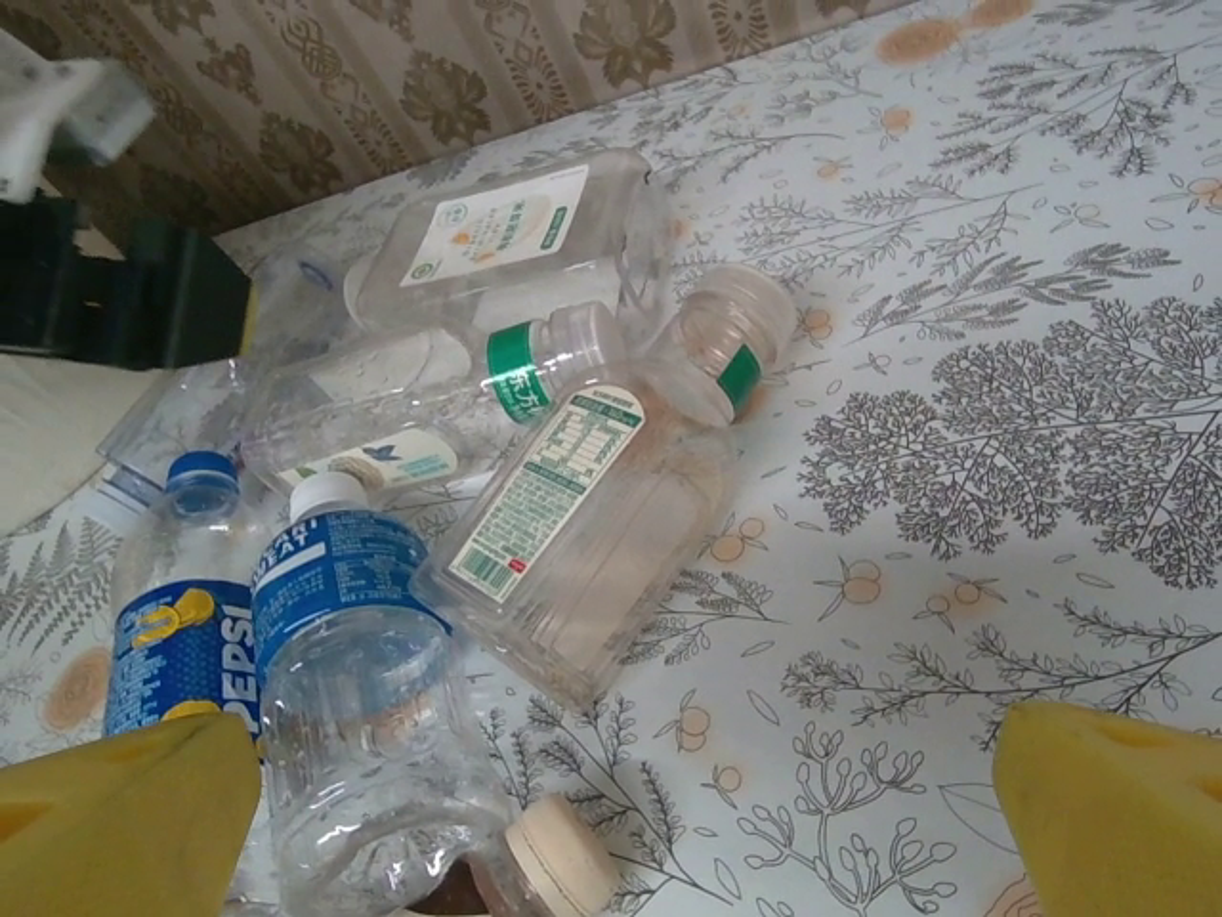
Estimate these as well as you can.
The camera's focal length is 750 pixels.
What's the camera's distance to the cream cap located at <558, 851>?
7.6 inches
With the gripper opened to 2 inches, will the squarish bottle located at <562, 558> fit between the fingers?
No
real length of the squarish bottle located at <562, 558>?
6.2 inches
